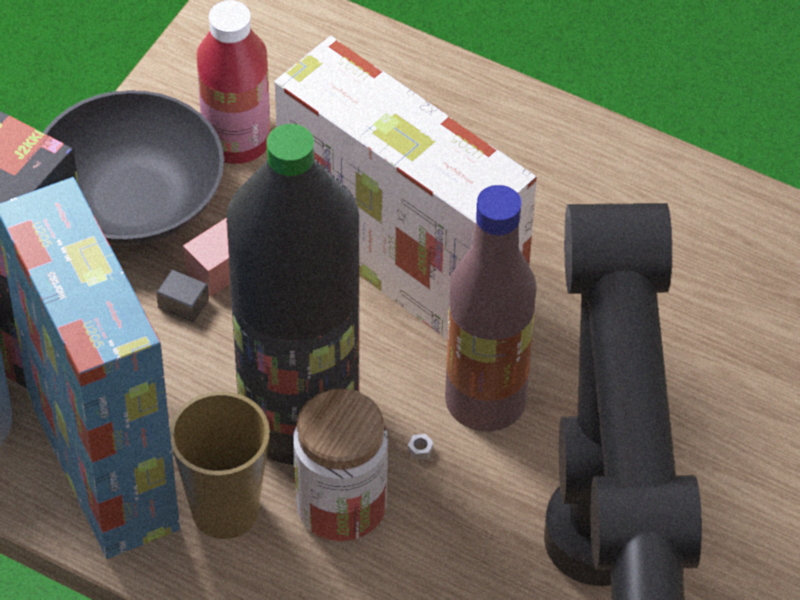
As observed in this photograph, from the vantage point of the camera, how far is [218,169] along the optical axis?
204.7 centimetres

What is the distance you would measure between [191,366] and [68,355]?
0.277 meters

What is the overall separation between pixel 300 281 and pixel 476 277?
0.137 meters

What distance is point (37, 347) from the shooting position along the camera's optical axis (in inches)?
72.28

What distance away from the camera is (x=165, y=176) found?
2.091 m

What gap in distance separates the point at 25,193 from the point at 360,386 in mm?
308

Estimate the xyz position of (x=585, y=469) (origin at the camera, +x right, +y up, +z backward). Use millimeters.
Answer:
(123, -113, -1791)

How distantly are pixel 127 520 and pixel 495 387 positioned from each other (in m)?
0.276

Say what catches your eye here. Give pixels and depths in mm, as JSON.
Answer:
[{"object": "box", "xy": [399, 174], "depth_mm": 1903}, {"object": "nut", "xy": [423, 441], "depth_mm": 1949}]

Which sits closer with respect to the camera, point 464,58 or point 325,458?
point 325,458

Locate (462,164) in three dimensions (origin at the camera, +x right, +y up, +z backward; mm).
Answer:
(44, 95, -1900)

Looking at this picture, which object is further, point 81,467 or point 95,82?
point 95,82

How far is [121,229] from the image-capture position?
206.0 centimetres

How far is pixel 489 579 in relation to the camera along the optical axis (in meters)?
1.887

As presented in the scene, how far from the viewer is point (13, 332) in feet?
6.308

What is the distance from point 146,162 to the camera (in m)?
2.099

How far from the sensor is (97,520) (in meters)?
1.864

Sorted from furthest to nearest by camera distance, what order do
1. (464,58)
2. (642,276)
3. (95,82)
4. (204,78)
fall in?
1. (95,82)
2. (464,58)
3. (204,78)
4. (642,276)
